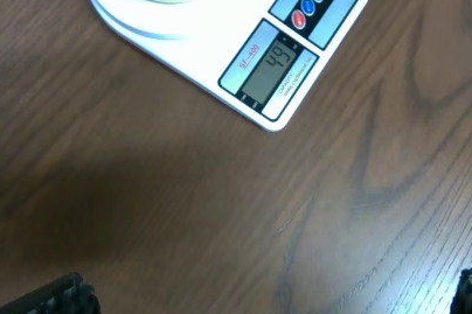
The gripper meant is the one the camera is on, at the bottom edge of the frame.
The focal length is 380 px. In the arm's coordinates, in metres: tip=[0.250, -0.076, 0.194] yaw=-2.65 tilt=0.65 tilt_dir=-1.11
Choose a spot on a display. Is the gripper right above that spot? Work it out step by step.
Display: at (271, 68)
Where the gripper would land: (268, 262)
Gap right in the picture ≈ 0.000 m
Gap up in the picture ≈ 0.151 m
Picture right, in the arm's axes = (cos(yaw), sin(yaw)) = (cos(-2.65), sin(-2.65)) = (-0.882, -0.472)
Picture up, in the arm's axes = (-sin(yaw), cos(yaw)) = (0.472, -0.882)
Move = gap right × picture right + gap up × picture up = 0.000 × (-0.882, -0.472) + 0.151 × (0.472, -0.882) = (0.071, -0.133) m
New position = tip + move = (0.250, -0.076) + (0.071, -0.133) = (0.321, -0.209) m
Distance to move = √(0.071² + (-0.133)²) = 0.151 m
Lined up (within 0.02 m)? 0.151 ≥ 0.02, so no
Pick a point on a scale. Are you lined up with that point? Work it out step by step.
Scale: at (248, 40)
Where the gripper would land: (268, 262)
Gap right in the picture ≈ -0.019 m
Gap up in the picture ≈ 0.172 m
Picture right, in the arm's axes = (cos(yaw), sin(yaw)) = (cos(-2.65), sin(-2.65)) = (-0.882, -0.472)
Picture up, in the arm's axes = (-sin(yaw), cos(yaw)) = (0.472, -0.882)
Move = gap right × picture right + gap up × picture up = -0.019 × (-0.882, -0.472) + 0.172 × (0.472, -0.882) = (0.098, -0.143) m
New position = tip + move = (0.250, -0.076) + (0.098, -0.143) = (0.348, -0.219) m
Distance to move = √(0.098² + (-0.143)²) = 0.173 m
Lined up (within 0.02 m)? 0.173 ≥ 0.02, so no
